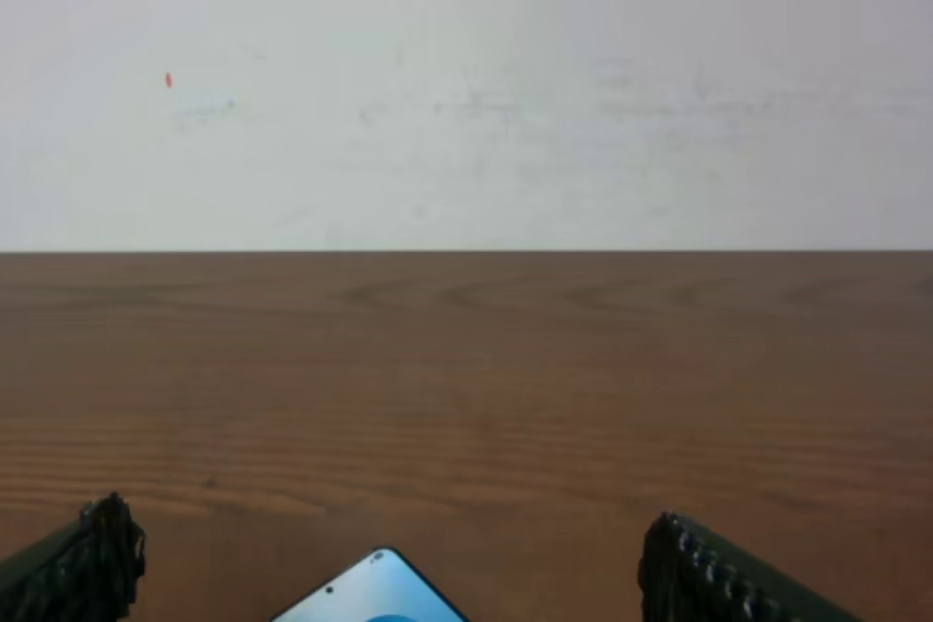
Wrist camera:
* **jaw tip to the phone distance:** 0.19 meters
